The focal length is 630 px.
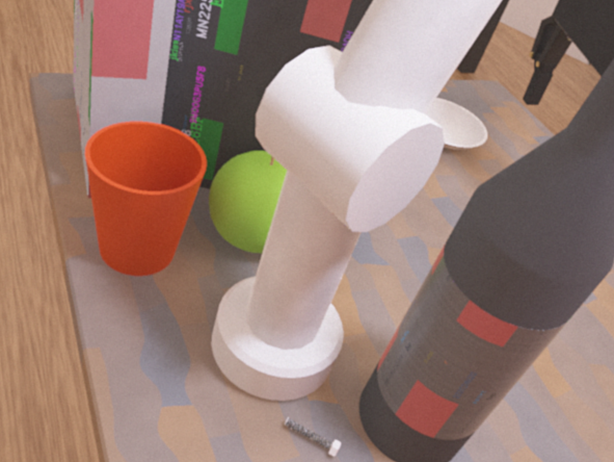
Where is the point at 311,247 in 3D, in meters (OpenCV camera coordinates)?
(0.002, 0.009, 0.350)

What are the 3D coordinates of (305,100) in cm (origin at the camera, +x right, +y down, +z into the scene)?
(-0.1, -6.4, 30.9)

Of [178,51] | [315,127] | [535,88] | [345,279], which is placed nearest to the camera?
[315,127]

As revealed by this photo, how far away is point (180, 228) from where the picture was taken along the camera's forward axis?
0.45 m

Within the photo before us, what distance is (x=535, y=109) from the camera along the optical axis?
270.4 cm

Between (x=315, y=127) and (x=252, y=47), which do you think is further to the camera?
(x=252, y=47)

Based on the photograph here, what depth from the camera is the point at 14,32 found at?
2104 mm

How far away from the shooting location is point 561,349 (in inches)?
20.89

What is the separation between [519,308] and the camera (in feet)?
1.01

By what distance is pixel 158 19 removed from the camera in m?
0.43

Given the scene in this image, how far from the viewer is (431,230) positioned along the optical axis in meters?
0.60

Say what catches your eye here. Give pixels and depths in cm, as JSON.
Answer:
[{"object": "bolt", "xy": [315, 437], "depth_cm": 40.2}, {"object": "cup", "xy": [139, 215], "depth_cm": 41.8}]

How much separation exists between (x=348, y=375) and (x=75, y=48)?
0.39m

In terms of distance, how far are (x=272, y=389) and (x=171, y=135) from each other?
19.7 cm

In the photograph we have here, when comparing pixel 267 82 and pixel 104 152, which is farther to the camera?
pixel 267 82

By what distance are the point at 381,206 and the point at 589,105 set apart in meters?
0.11

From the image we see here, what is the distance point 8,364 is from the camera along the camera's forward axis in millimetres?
1230

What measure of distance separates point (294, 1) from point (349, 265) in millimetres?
218
